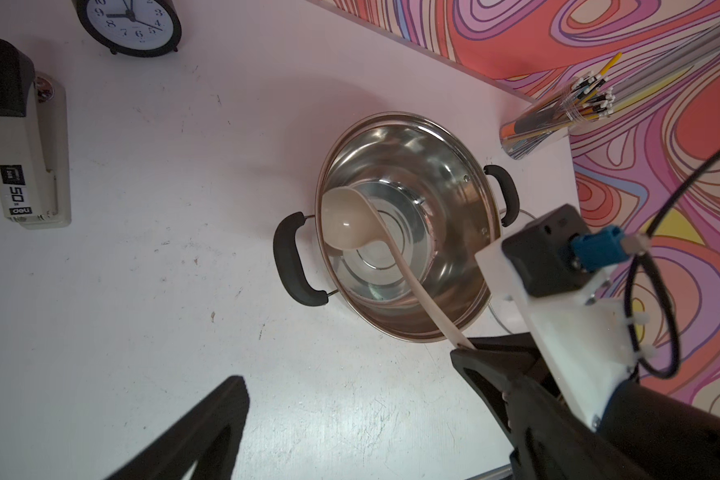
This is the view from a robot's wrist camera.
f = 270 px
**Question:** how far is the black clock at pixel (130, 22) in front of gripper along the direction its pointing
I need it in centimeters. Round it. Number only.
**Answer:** 30

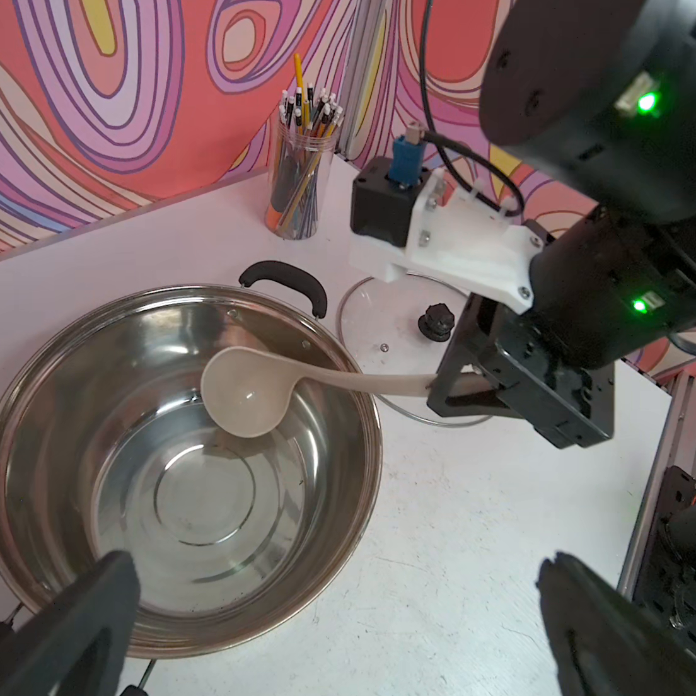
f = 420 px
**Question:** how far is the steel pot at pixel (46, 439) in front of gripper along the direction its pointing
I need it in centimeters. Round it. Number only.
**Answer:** 18

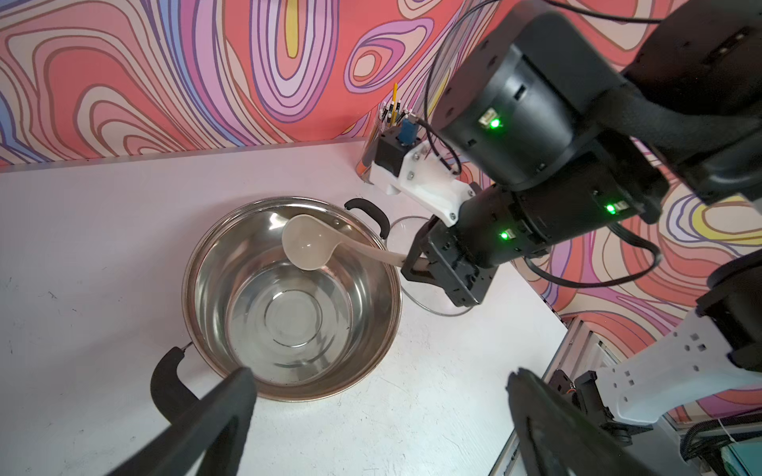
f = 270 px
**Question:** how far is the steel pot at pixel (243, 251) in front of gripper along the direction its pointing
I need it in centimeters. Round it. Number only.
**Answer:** 27

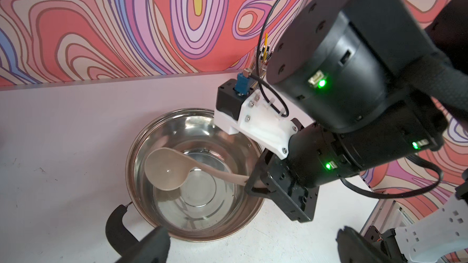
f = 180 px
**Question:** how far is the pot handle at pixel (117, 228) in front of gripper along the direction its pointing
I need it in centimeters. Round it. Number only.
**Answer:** 10

